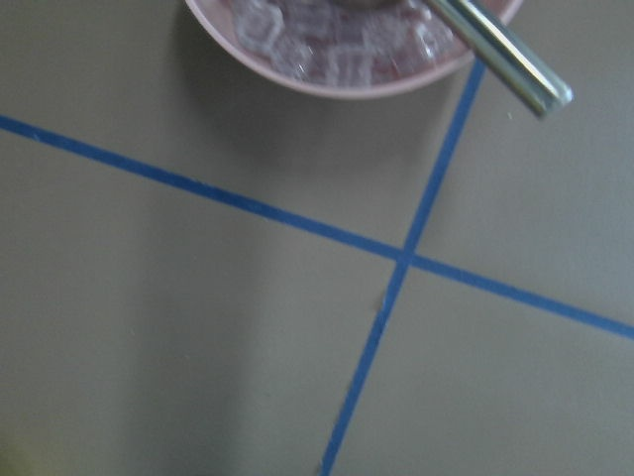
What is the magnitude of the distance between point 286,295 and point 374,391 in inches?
4.08

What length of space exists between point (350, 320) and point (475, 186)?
139mm

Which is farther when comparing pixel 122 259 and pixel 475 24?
pixel 122 259

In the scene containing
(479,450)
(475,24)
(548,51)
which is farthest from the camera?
(479,450)

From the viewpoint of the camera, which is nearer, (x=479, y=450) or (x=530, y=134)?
(x=530, y=134)

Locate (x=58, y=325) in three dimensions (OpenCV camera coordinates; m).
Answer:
(-0.200, 0.069, 0.353)

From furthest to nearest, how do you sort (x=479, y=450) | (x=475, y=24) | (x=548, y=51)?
(x=479, y=450), (x=548, y=51), (x=475, y=24)

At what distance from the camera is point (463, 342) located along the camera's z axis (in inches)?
14.09

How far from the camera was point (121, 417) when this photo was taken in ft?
1.188

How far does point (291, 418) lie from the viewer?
1.193 feet

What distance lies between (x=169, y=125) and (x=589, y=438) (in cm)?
41.1

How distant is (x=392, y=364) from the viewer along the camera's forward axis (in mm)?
359

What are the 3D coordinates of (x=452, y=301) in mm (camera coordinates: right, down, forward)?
(103, 51, 354)

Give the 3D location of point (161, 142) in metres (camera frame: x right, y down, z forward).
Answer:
(-0.116, -0.070, 0.339)

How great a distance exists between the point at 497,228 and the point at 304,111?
170mm

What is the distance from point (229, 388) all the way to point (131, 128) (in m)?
0.211

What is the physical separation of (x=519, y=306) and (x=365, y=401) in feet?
0.463

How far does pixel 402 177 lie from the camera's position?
0.343 meters

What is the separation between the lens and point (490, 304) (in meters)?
0.355

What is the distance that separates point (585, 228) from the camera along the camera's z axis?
1.145 ft

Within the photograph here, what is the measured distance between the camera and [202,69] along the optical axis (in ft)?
1.094

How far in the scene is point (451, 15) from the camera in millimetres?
233
